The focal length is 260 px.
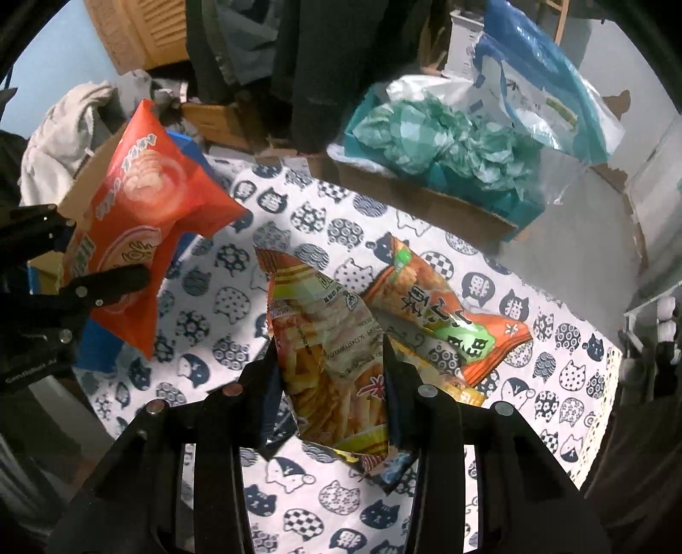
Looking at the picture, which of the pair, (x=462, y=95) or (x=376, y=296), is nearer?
(x=376, y=296)

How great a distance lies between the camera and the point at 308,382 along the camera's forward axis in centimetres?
9.0

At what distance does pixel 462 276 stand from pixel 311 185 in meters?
0.205

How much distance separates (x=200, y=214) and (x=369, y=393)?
0.117 metres

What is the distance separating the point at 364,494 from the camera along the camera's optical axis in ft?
0.636

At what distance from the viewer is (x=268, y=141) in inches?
33.76

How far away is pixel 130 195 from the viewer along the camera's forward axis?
95mm

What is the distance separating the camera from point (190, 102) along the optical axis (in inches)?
29.64

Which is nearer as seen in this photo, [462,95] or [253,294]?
[253,294]

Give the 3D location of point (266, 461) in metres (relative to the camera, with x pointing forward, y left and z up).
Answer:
(0.198, 0.060, -0.175)

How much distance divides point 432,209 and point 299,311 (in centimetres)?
40.1

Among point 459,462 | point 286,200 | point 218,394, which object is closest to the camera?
point 459,462

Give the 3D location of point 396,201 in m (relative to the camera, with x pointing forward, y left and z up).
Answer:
(0.443, -0.116, 0.131)

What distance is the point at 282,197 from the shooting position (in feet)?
1.017

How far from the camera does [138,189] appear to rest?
9.6 cm

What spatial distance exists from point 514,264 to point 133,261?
873 millimetres

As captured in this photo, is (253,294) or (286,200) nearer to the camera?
(253,294)

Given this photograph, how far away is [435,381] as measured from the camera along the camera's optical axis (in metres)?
0.212

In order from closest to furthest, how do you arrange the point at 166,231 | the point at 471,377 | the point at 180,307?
the point at 166,231
the point at 471,377
the point at 180,307

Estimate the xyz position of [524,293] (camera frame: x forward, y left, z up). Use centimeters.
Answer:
(23.4, -21.6, -2.0)

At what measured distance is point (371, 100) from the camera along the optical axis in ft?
1.309

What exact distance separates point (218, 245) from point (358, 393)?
10.09 inches

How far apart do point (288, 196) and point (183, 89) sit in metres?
0.908
